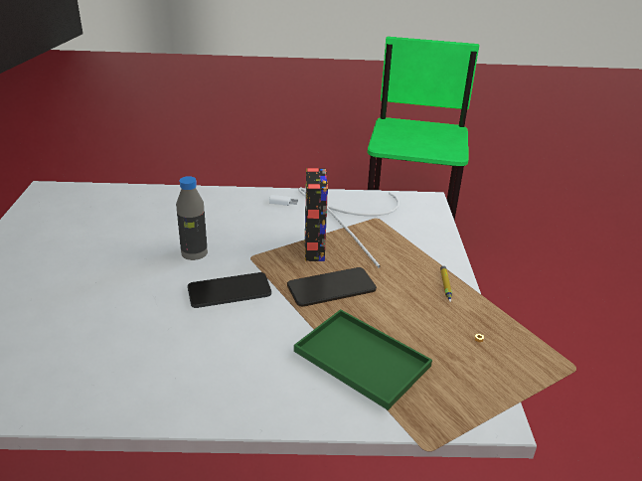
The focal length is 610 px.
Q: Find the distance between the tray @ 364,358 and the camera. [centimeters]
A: about 98.3 centimeters
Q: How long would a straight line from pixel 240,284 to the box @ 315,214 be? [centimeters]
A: about 19.1 centimeters
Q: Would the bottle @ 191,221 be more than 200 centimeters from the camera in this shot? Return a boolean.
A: false
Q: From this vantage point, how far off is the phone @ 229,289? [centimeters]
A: about 111.4 centimeters
